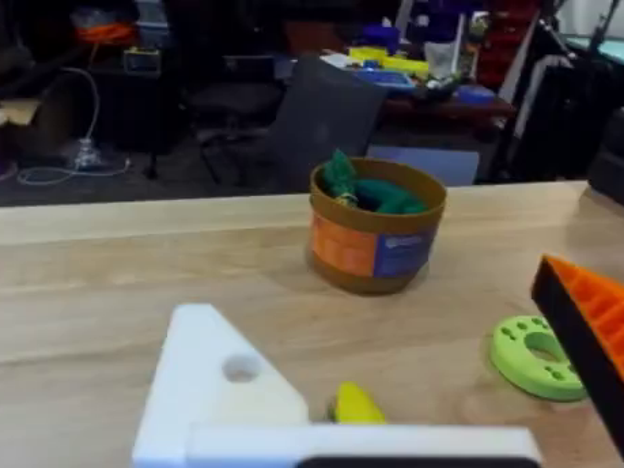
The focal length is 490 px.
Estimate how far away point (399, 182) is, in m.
0.55
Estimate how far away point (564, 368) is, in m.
0.41
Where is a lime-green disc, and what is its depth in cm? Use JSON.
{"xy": [541, 357], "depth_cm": 44.3}
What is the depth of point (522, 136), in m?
2.55
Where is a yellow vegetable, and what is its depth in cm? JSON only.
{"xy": [358, 406], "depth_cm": 34.9}
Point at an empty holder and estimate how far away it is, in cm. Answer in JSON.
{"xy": [370, 252], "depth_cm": 46.8}
